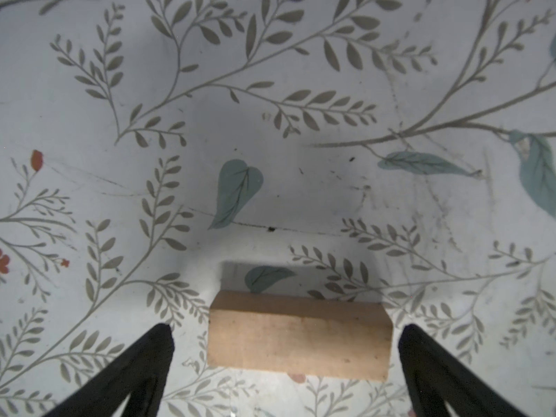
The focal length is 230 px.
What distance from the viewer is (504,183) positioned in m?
0.096

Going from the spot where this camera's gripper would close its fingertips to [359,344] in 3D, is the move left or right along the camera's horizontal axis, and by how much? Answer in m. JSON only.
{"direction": "right", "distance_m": 0.031}

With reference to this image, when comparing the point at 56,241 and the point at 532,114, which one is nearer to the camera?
the point at 532,114

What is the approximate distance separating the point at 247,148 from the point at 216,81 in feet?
0.093

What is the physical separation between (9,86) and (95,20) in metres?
0.047

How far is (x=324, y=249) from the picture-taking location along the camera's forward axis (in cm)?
10.5

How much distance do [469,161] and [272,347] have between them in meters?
0.111

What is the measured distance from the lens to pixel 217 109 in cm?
9.9

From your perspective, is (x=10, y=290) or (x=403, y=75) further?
(x=10, y=290)

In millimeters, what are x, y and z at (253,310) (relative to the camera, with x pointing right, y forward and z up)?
(-10, 97, -39)

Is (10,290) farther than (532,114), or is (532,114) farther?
(10,290)

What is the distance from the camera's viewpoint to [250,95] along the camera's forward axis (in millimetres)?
98

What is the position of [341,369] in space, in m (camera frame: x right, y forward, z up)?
(0.027, 0.098, -0.063)

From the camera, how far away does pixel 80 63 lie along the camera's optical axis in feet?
0.329

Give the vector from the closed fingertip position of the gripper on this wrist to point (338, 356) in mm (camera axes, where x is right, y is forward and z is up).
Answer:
(23, 2, -9)

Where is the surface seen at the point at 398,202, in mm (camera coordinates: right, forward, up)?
(52, 100, 2)

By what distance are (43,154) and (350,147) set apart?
0.442 feet

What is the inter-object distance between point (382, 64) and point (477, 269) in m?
0.093

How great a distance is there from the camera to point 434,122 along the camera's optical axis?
94mm

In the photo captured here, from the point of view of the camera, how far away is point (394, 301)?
0.349 ft

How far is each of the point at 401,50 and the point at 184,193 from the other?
0.107 m

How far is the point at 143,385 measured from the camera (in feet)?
0.271

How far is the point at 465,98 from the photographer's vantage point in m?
0.092

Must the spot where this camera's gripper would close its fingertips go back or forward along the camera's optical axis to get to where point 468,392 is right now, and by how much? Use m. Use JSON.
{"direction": "back", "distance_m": 0.034}

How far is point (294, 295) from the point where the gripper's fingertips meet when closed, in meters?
0.018
